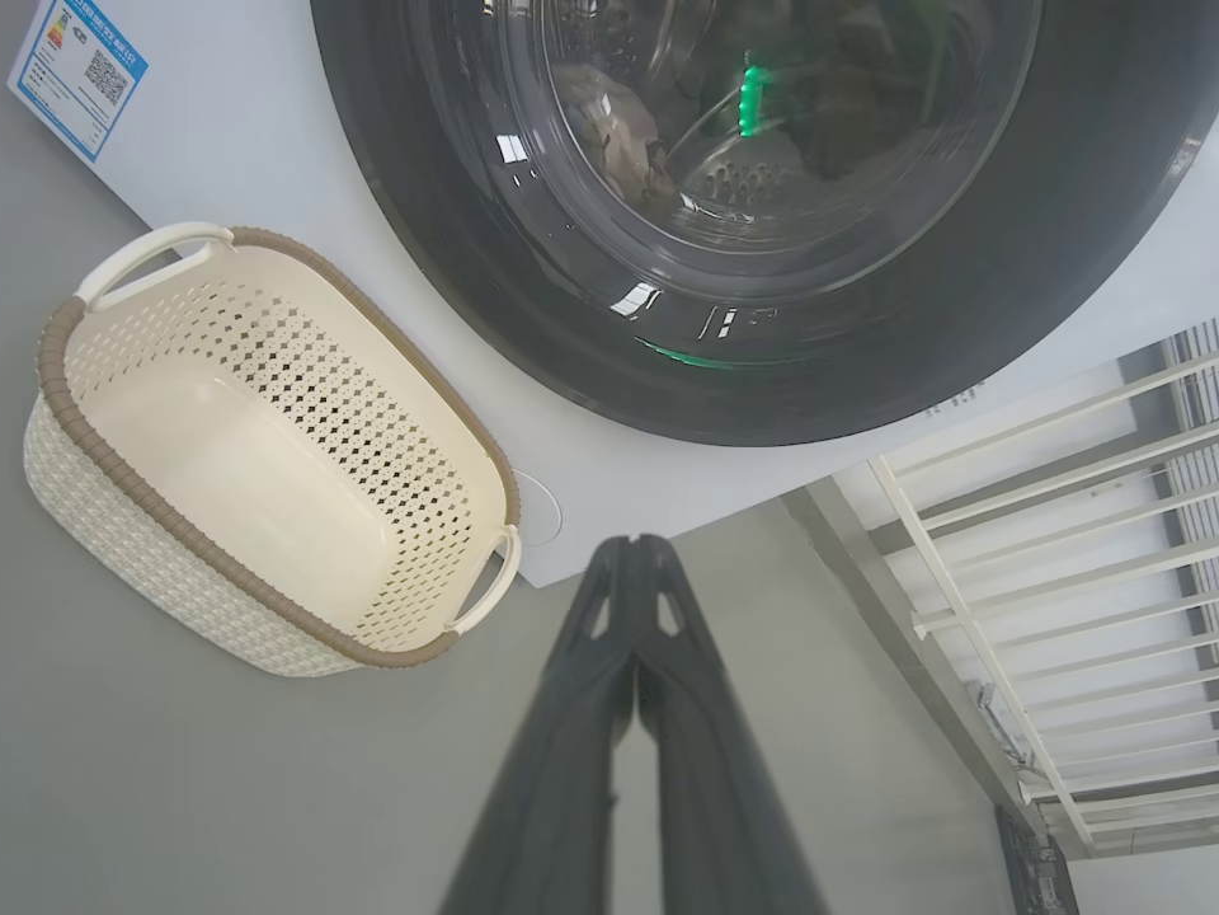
How wide does the basket measure, in centimetres? Answer: I'd estimate 28.0 cm.
What is the Euclidean distance between the door and the basket, in centimetres? Answer: It's about 28.7 cm.
From the camera's point of view, is the basket or the white railing farther away? Answer: The white railing is farther.
Give the depth of the door relative to the camera. I need it in centimetres. Answer: Looks like 39.0 cm.
